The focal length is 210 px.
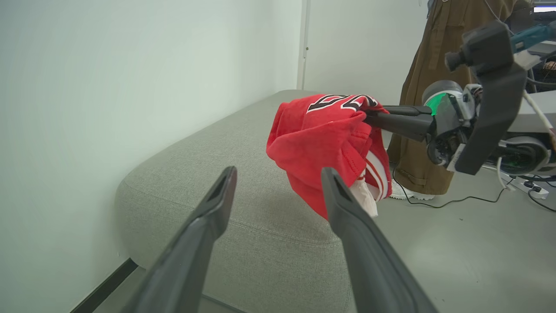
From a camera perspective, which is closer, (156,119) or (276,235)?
(276,235)

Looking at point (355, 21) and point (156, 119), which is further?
point (355, 21)

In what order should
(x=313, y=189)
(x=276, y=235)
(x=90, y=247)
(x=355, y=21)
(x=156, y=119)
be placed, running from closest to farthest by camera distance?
(x=313, y=189) < (x=276, y=235) < (x=90, y=247) < (x=156, y=119) < (x=355, y=21)

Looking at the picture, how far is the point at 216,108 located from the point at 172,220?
51.8 cm

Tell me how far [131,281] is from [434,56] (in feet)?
3.639

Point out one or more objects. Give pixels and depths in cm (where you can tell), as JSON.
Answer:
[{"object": "long brown garment", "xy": [412, 87], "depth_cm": 70.8}, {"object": "dark cable", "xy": [469, 197]}]

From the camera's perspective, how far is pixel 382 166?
26.5 centimetres

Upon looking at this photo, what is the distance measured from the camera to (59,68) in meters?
0.353

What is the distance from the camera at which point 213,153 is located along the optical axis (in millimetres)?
513

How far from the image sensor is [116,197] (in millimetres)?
455

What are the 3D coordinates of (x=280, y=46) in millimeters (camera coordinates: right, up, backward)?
(9, 691, -1215)

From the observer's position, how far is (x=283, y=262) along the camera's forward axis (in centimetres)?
35.0

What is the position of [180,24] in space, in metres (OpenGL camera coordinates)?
(-0.276, 0.394, -0.576)

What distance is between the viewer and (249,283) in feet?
1.267

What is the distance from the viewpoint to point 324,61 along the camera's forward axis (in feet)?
4.928

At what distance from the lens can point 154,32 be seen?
0.510 m

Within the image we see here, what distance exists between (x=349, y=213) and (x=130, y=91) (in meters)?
0.587

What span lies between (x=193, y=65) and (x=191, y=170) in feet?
1.265
